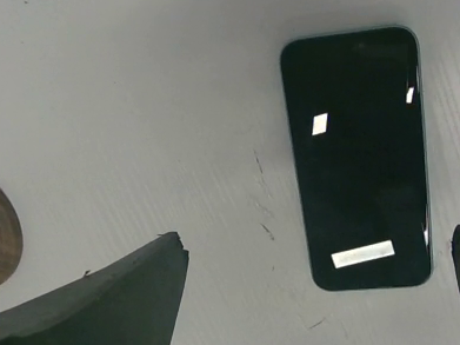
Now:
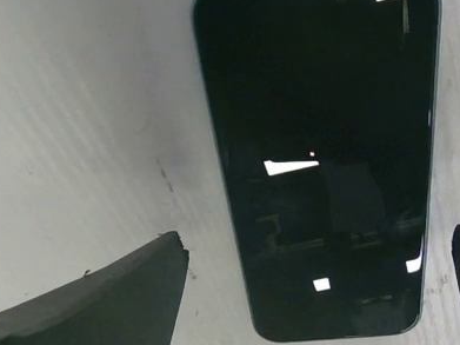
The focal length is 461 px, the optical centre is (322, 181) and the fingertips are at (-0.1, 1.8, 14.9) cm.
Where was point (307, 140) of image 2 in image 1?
[346, 134]
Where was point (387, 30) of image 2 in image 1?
[391, 75]
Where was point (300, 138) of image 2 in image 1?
[341, 132]
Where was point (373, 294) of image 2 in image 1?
[397, 249]
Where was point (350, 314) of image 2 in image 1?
[382, 266]
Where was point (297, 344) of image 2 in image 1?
[344, 294]
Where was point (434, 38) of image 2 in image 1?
[418, 69]
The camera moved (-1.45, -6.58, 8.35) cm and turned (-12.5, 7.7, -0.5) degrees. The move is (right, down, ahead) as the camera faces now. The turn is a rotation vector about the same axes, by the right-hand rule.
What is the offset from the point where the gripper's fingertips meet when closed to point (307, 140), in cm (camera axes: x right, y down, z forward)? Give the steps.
Match in image 1: (346, 134)
Lens distortion: small
Corrected for the turn = (346, 134) rotated by (12.5, -7.7, 0.5) degrees = (284, 28)
Shift in y = 28 - 140 = -112 px
Pixels from centre = 28 - 181 = -153 px
Depth = (focal length * move down - pixels from centre * move ahead) / shift = (461 * (-6.58) - (-153) * 8.35) / (-112) = (-3033.38 - (-1277.55)) / (-112) = -1755.83 / (-112) = 15.7 cm
Right of the camera = (x - centre x) * depth / focal length = (307 - 322) * 15.7 / 461 = -0.5 cm
Down from the camera = (y - centre y) * depth / focal length = (140 - 181) * 15.7 / 461 = -1.4 cm
From the fingertips = (right, down, depth) - fingertips = (-0.5, -1.4, 15.7) - (-0.1, 1.8, 14.9) = (-0.4, -3.2, 0.8) cm
Between the fingers? no
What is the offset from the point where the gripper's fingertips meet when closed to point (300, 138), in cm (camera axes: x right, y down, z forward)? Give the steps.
Match in image 1: (341, 132)
Lens distortion: small
Corrected for the turn = (341, 132) rotated by (12.5, -7.7, 0.5) degrees = (279, 26)
Shift in y = 26 - 138 = -112 px
Pixels from centre = 26 - 181 = -155 px
Depth = (focal length * move down - pixels from centre * move ahead) / shift = (461 * (-6.58) - (-155) * 8.35) / (-112) = (-3033.38 - (-1294.25)) / (-112) = -1739.13 / (-112) = 15.5 cm
Right of the camera = (x - centre x) * depth / focal length = (300 - 322) * 15.5 / 461 = -0.7 cm
Down from the camera = (y - centre y) * depth / focal length = (138 - 181) * 15.5 / 461 = -1.4 cm
From the fingertips = (right, down, depth) - fingertips = (-0.7, -1.4, 15.5) - (-0.1, 1.8, 14.9) = (-0.6, -3.2, 0.6) cm
Between the fingers? no
